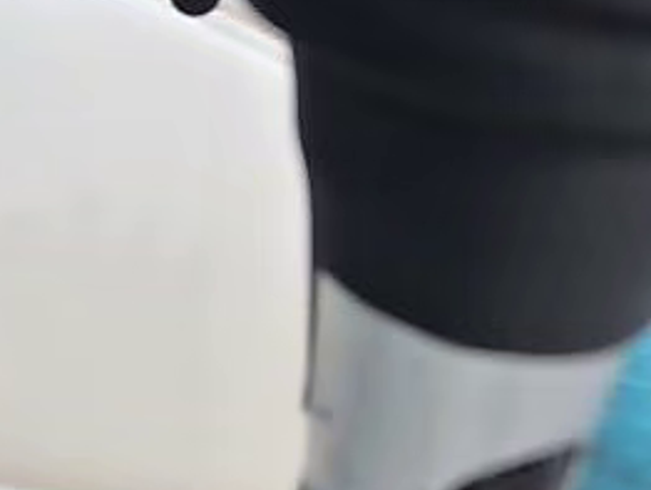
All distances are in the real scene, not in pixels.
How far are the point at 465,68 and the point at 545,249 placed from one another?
0.015 metres

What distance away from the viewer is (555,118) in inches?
2.00

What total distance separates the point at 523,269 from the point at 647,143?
0.040 ft

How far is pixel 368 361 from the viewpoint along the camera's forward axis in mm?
67

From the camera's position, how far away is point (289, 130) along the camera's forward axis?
25.2cm

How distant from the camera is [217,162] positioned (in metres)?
0.230

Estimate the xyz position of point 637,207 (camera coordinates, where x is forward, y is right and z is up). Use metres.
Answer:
(0.057, 0.021, 0.003)

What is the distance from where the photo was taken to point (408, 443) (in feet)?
0.228

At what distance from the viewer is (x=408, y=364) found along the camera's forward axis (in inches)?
2.57

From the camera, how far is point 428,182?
0.056 metres

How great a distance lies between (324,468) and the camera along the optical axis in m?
0.077

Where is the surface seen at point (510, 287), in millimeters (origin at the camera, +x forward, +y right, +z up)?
(60, 13, -3)

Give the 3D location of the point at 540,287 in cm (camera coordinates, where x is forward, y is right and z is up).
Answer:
(5.9, 1.5, -0.3)

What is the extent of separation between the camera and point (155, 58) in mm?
217
